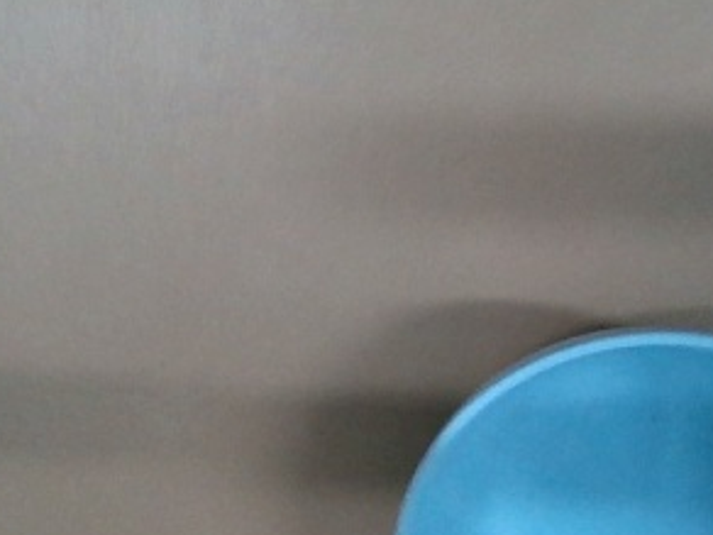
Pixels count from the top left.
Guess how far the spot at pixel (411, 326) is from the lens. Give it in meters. ~0.291 meters
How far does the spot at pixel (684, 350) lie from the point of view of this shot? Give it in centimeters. ~26.0 centimeters
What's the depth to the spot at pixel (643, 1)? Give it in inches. ~10.6 inches
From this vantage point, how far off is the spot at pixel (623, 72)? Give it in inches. ~10.7 inches
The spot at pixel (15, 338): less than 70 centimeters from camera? yes
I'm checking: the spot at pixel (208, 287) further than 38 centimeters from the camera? no
